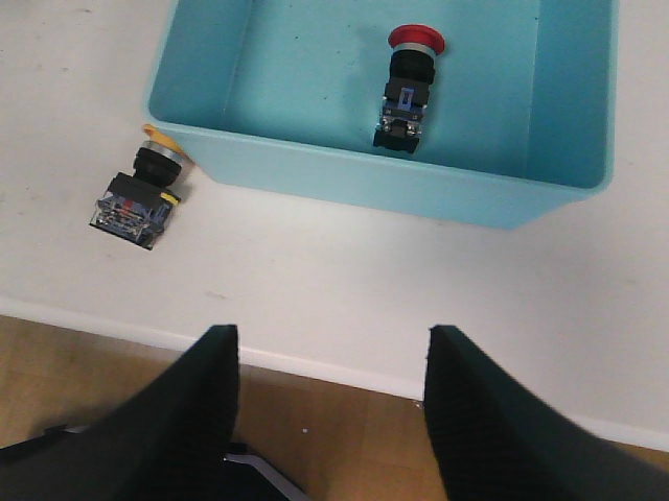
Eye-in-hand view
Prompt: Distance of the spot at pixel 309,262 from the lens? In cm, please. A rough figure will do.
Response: 35

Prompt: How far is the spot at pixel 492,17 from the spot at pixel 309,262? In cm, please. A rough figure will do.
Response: 24

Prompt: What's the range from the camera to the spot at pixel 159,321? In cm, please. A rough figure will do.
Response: 34

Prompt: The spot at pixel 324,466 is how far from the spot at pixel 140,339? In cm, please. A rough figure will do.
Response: 77

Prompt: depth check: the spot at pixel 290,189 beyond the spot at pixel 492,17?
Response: Nope.

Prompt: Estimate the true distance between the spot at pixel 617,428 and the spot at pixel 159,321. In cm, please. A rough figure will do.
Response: 30

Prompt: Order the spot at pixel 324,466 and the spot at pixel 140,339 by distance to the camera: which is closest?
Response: spot at pixel 140,339

